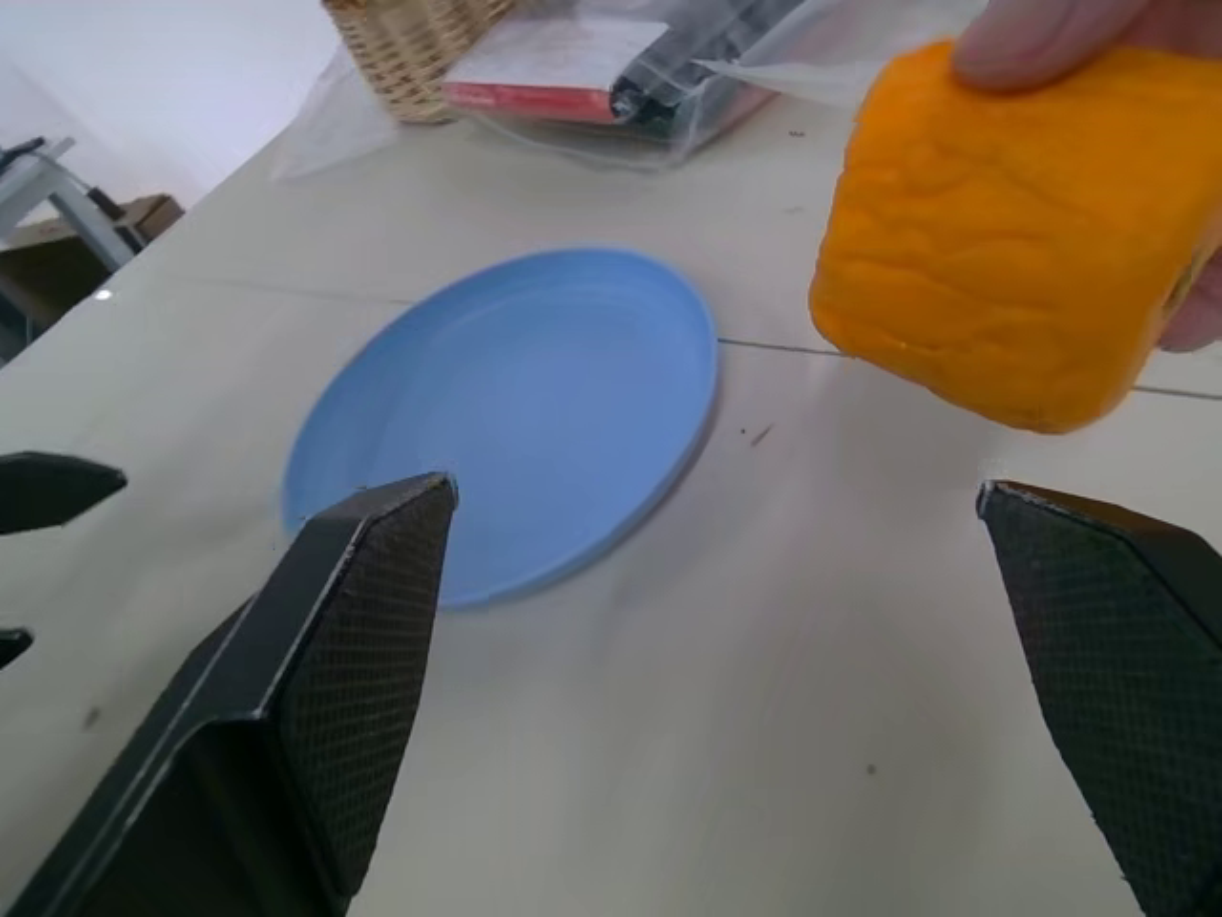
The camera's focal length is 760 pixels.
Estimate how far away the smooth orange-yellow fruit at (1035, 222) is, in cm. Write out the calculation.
Real size ≈ 5.7 cm
Endpoints: (842, 171), (1200, 266)
Size in the image = sqrt((1200 - 842)^2 + (266 - 171)^2) = 370 px
Depth = focal length * real size / size in the image = 760 * 5.7 / 370 = 11.7 cm
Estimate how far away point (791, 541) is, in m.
0.246
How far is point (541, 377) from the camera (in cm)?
34.0
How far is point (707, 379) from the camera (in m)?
0.283
